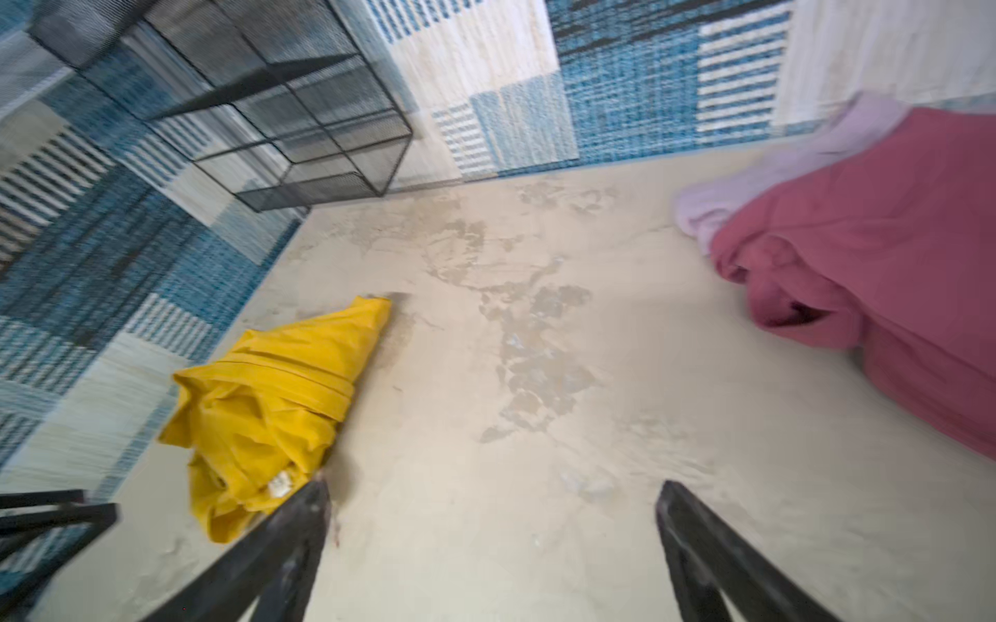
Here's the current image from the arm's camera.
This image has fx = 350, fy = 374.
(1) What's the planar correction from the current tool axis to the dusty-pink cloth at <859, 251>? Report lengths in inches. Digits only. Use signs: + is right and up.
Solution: [8.4, 0.9]
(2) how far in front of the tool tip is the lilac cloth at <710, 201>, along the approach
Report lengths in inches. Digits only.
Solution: 9.7
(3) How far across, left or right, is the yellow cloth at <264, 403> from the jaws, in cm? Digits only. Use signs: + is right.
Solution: -22.7
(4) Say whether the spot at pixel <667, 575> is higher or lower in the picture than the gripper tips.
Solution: lower
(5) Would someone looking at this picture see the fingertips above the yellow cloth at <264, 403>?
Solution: no
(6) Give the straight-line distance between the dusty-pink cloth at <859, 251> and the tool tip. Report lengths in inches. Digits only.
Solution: 9.8
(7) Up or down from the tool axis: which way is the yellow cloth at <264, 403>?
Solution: down
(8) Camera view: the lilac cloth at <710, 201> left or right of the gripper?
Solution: right
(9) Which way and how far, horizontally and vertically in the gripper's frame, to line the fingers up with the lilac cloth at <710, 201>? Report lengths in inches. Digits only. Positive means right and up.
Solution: [7.6, 1.1]
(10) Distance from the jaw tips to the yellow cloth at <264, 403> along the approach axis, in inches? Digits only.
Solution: 8.5
